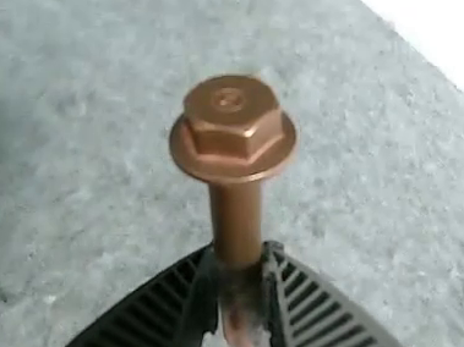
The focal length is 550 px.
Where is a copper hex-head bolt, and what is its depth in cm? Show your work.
Pixel: (234, 135)
Edge pixels: (170, 151), (262, 179)
Span in pixels = √((262 − 170)² + (179 − 151)²) = 96 px
Real span ≈ 1.8 cm
Distance from the camera = focal length × real span ÷ span in pixels = 550 × 1.8 ÷ 96 = 10.3 cm
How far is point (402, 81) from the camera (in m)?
0.458
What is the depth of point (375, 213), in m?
0.373
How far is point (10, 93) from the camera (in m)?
0.292
